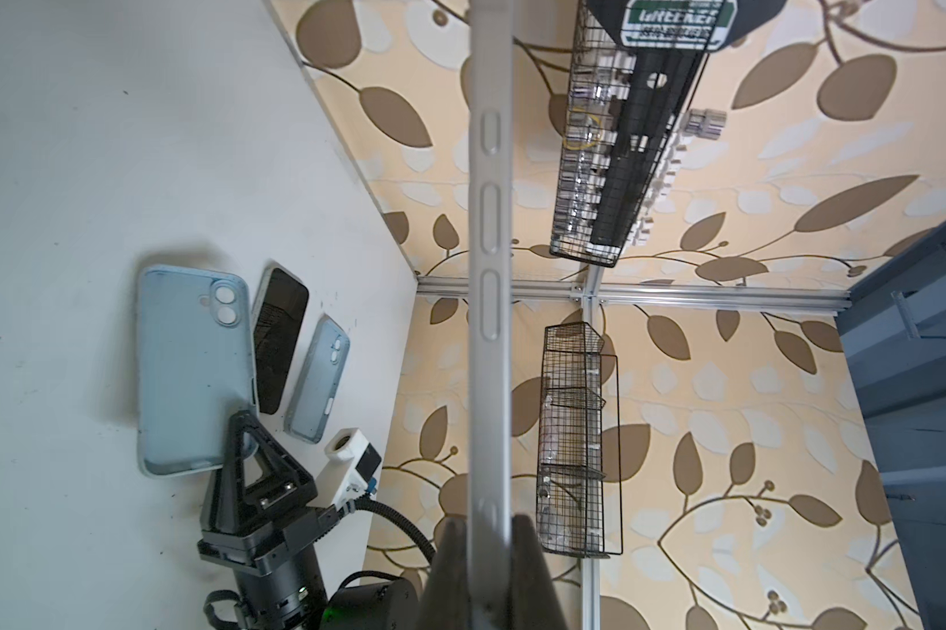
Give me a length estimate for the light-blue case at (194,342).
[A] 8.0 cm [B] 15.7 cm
[B] 15.7 cm

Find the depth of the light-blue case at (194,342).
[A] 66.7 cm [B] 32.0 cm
[B] 32.0 cm

